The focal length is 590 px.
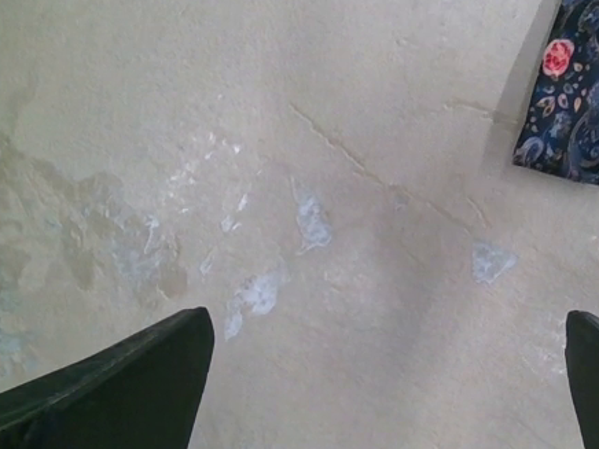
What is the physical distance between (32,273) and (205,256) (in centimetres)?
7.3

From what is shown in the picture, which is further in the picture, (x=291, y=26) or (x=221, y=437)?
(x=221, y=437)

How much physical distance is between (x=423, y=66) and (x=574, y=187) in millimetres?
72

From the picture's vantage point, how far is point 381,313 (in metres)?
0.235

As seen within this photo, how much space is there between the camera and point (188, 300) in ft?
0.827

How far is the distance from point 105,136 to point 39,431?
0.172m

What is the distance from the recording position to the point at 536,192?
0.211 metres

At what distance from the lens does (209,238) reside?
0.244 metres

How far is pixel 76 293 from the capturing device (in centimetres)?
26.2

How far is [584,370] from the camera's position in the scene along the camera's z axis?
122mm

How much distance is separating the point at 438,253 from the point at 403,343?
41 millimetres

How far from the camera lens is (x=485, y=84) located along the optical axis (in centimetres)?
20.7

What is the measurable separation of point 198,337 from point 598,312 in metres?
0.155

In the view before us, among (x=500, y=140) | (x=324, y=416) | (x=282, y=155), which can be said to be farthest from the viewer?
(x=324, y=416)

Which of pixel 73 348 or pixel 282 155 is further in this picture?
pixel 73 348

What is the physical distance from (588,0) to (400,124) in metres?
0.077

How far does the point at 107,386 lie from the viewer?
10.6 centimetres

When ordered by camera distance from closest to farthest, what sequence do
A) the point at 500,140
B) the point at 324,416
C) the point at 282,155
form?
the point at 500,140 → the point at 282,155 → the point at 324,416

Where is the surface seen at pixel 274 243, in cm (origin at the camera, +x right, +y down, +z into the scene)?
(-0.9, 0.8, 23.9)

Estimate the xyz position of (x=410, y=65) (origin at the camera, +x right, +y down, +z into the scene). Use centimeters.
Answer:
(4.0, -5.8, 21.2)

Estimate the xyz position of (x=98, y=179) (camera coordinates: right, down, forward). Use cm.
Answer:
(-7.6, -1.8, 24.9)

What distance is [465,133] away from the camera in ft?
0.698

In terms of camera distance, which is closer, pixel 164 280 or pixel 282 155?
pixel 282 155
